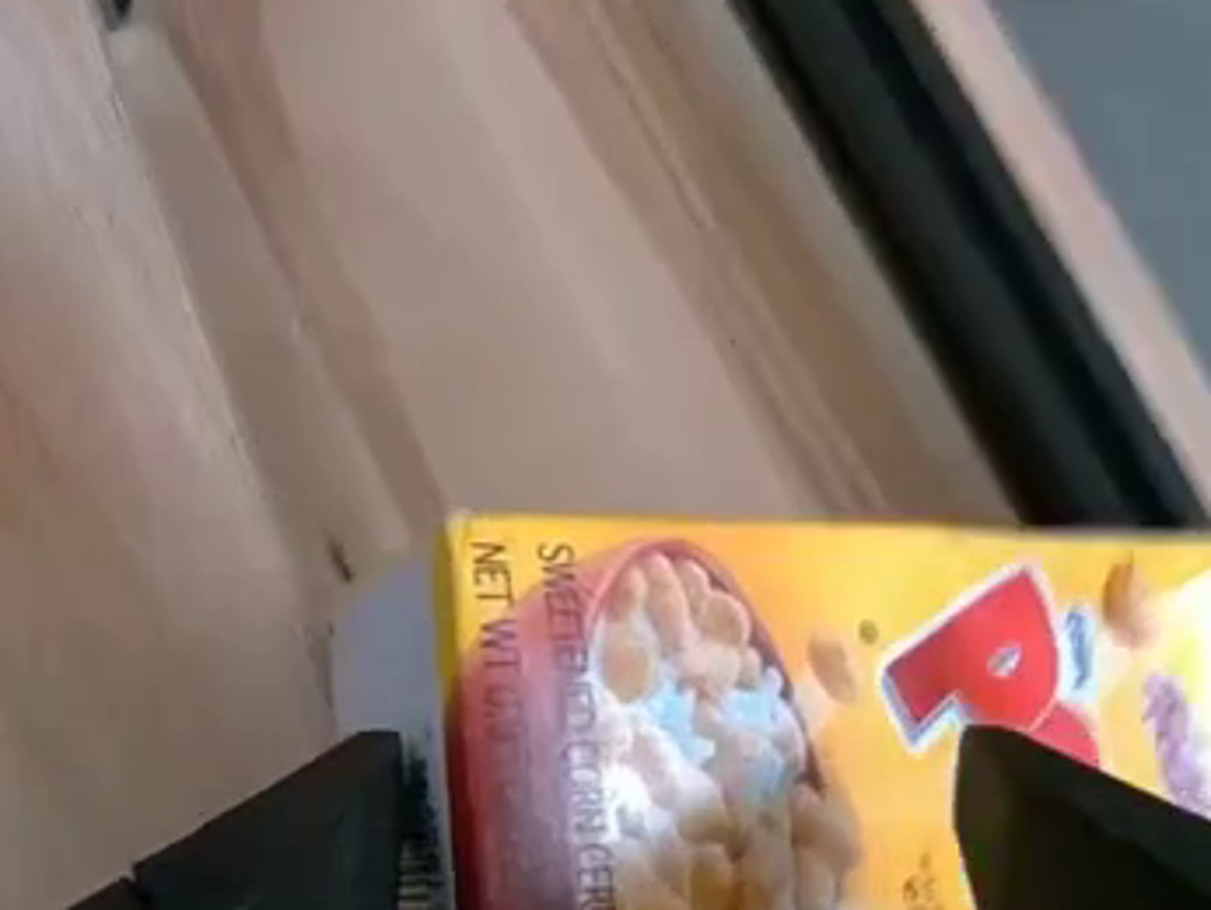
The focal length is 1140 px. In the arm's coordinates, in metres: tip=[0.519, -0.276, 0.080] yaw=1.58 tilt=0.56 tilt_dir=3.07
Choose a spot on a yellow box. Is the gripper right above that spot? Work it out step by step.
Yellow box: at (852, 876)
Where the gripper would land: (699, 774)
Error right in the image: about 0.015 m
Error up in the image: about -0.009 m
Image right, in the arm's axes = (cos(yaw), sin(yaw)) = (cos(1.58), sin(1.58)) = (-0.009, 1.000)
Image up, in the arm's axes = (-sin(yaw), cos(yaw)) = (-1.000, -0.009)
Move = error right * image right + error up * image up = 0.015 * (-0.009, 1.000) + (-0.009) * (-1.000, -0.009) = (0.009, 0.015) m
Goal = tip + move = (0.519, -0.276) + (0.009, 0.015) = (0.528, -0.261) m
Length of the move = sqrt(0.009^2 + 0.015^2) = 0.017 m
Lined up (within 0.02 m)? 0.017 < 0.02, so yes
